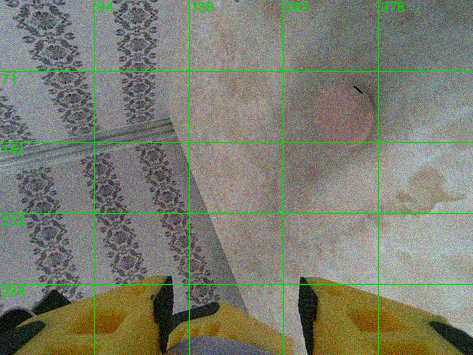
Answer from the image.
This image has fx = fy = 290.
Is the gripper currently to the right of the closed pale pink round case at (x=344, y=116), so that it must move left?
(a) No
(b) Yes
(a) No
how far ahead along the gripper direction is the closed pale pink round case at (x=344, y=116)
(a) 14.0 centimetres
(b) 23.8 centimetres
(a) 14.0 centimetres
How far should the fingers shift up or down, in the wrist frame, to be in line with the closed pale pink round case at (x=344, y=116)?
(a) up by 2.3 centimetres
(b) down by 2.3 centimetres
(a) up by 2.3 centimetres
